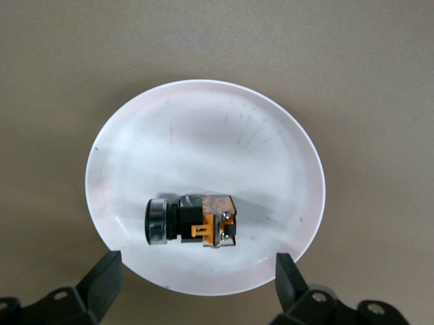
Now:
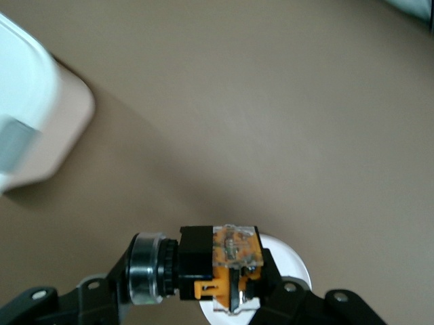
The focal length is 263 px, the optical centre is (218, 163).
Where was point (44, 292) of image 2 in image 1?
on the gripper
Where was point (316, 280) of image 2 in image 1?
[331, 148]
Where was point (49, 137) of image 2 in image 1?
out of view
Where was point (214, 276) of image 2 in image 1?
moved
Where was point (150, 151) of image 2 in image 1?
out of view
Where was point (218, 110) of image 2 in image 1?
out of view
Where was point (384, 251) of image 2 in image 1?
out of view
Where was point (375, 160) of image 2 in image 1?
out of view
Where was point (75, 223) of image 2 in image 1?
out of view
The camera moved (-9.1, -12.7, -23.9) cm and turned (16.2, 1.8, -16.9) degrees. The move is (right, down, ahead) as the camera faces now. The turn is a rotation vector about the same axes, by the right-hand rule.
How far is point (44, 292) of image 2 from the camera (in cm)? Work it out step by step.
In image 1: it moves with the camera, so can't triangulate
Depth ≈ 10.6 cm
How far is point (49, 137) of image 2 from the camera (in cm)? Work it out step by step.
In image 1: out of view, so can't triangulate
Depth ≈ 36.5 cm
